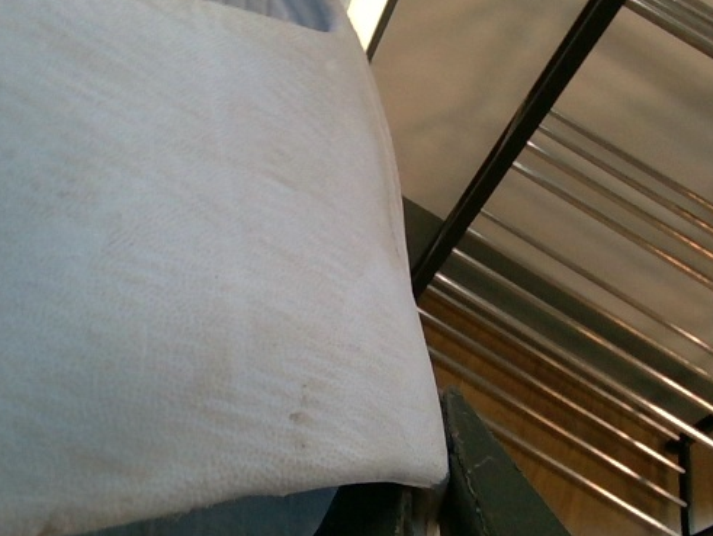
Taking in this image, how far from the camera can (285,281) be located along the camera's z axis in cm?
6.7

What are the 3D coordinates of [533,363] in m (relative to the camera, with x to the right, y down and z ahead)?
(0.221, 0.120, 0.713)

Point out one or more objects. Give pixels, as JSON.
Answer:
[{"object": "shoe rack", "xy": [612, 298]}]

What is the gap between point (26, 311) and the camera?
0.06 metres

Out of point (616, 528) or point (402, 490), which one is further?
point (616, 528)

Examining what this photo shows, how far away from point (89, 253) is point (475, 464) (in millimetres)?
52

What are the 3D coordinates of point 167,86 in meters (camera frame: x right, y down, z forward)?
(-0.022, -0.021, 0.069)

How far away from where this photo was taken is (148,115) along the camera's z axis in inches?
2.62

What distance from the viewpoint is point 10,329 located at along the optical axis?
0.195 ft

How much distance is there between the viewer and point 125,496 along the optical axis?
58mm

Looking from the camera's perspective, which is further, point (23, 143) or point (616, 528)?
point (616, 528)

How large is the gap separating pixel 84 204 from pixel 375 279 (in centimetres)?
3.6

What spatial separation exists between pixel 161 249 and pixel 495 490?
4.9 cm

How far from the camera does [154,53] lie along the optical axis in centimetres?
7.0

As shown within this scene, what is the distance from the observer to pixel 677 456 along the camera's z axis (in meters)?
0.70

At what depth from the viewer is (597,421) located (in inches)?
26.59

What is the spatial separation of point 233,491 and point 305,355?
16 millimetres
